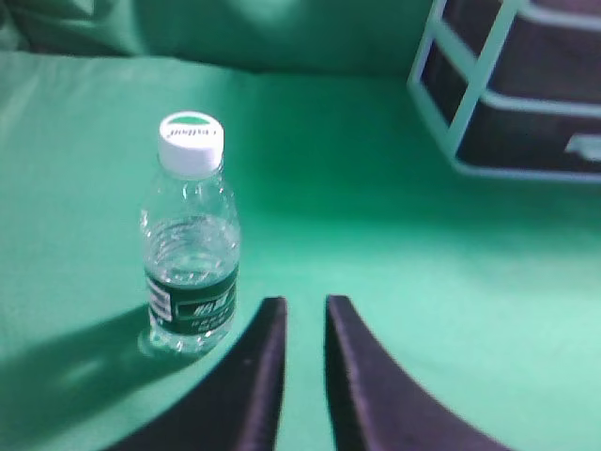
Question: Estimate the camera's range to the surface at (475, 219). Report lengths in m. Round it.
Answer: 0.49 m

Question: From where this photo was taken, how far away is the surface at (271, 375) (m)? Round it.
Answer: 0.09 m

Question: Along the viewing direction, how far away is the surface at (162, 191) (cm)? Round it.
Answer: 25 cm

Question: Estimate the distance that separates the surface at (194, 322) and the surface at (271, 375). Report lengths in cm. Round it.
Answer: 23 cm

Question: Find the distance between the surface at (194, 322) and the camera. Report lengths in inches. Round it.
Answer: 12 in

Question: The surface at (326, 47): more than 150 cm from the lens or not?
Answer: no

